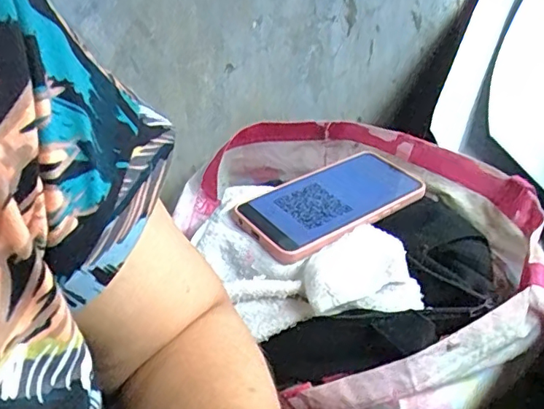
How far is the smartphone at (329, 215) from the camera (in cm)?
46.6
